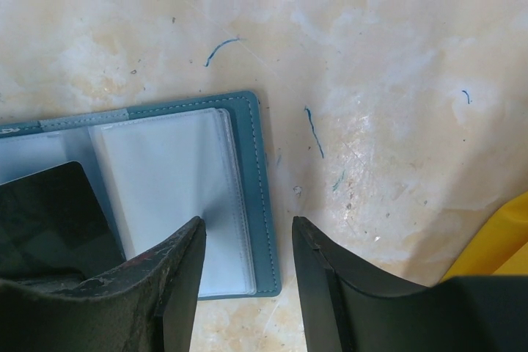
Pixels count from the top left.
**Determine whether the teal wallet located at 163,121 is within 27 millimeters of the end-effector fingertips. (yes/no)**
no

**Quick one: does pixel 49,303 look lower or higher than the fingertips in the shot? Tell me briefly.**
Pixel 49,303 is lower in the shot.

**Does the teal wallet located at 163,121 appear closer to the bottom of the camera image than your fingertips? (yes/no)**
No.

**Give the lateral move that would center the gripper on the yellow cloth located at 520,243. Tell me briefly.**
My estimate is 116 millimeters right.

